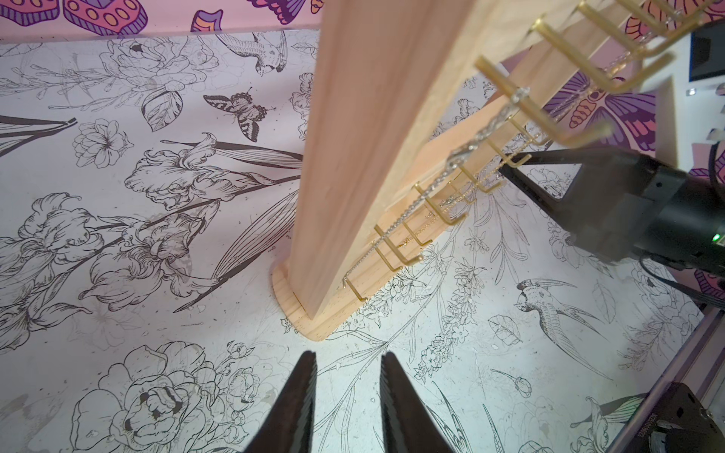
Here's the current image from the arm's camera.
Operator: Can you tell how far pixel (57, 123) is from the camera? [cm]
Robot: 29.1 cm
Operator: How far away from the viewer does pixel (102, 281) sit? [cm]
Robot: 24.3 cm
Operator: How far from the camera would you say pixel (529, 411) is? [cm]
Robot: 29.3 cm
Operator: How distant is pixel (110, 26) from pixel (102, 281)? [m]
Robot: 0.360 m
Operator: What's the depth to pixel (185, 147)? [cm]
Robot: 31.7 cm
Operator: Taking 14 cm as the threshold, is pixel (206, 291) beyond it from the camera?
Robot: yes
